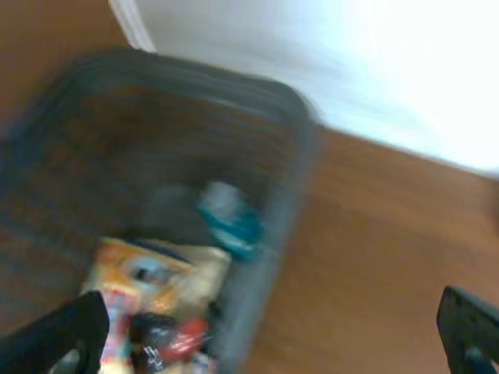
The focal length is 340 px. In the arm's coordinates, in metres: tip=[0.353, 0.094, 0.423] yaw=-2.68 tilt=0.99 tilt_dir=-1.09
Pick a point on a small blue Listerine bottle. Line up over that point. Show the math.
Small blue Listerine bottle: at (229, 214)
Going straight down, the gripper lands at: (282, 370)
Offset right in the picture ~ -0.062 m
Offset up in the picture ~ 0.160 m
Picture right, in the arm's axes = (cos(yaw), sin(yaw)) = (cos(-2.68), sin(-2.68)) = (-0.895, -0.445)
Picture up, in the arm's axes = (-sin(yaw), cos(yaw)) = (0.445, -0.895)
Move = offset right * picture right + offset up * picture up = -0.062 * (-0.895, -0.445) + 0.160 * (0.445, -0.895) = (0.127, -0.116) m
Goal = tip + move = (0.353, 0.094) + (0.127, -0.116) = (0.480, -0.022) m
Length of the move = sqrt(0.127**2 + (-0.116)**2) = 0.172 m
Lined up before the move (within 0.02 m)? 0.172 >= 0.02, so no
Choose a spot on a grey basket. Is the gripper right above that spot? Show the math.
Grey basket: at (148, 125)
Going straight down, the gripper lands at: (282, 370)
Offset right in the picture ~ -0.183 m
Offset up in the picture ~ 0.289 m
Picture right, in the arm's axes = (cos(yaw), sin(yaw)) = (cos(-2.68), sin(-2.68)) = (-0.895, -0.445)
Picture up, in the arm's axes = (-sin(yaw), cos(yaw)) = (0.445, -0.895)
Move = offset right * picture right + offset up * picture up = -0.183 * (-0.895, -0.445) + 0.289 * (0.445, -0.895) = (0.292, -0.177) m
Goal = tip + move = (0.353, 0.094) + (0.292, -0.177) = (0.645, -0.083) m
Length of the move = sqrt(0.292**2 + (-0.177)**2) = 0.341 m
Lined up (within 0.02 m)? 0.341 >= 0.02, so no
